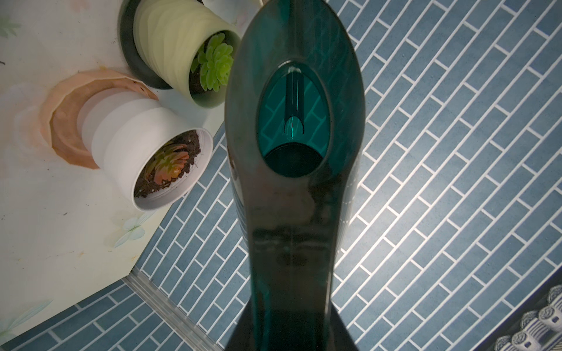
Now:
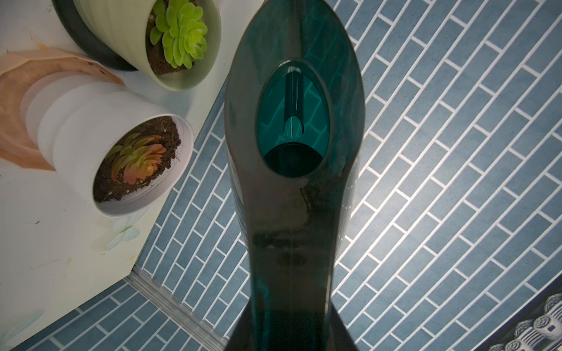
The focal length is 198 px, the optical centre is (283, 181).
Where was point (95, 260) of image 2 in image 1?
[102, 256]
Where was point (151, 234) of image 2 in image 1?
[154, 236]
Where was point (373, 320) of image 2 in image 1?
[364, 330]
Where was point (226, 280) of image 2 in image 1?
[223, 285]
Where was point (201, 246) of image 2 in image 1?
[201, 250]
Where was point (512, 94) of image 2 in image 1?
[487, 128]
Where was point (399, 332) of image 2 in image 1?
[388, 344]
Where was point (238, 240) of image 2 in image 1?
[238, 246]
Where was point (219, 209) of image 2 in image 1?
[221, 216]
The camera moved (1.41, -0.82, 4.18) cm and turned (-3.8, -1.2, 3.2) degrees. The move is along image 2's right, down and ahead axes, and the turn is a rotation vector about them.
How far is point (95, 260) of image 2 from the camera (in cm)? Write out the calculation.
In image 1: (102, 256)
Lens distortion: small
With the camera's turn undone = (102, 256) rotated by (3.8, 1.2, -3.2) degrees = (117, 249)
Disparity in x = 117 - 95 = 22 px
Pixels from centre = 117 - 283 = -166 px
Depth = (focal length · move right - pixels from centre · move ahead) / disparity = (198 · 1.41 - (-166) · 4.18) / 22 = (279.18 - (-693.88)) / 22 = 973.06 / 22 = 44.2 cm
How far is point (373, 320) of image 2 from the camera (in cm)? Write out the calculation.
In image 1: (364, 330)
Lens distortion: small, but non-square pixels can throw off triangulation
Depth ≈ 53.6 cm
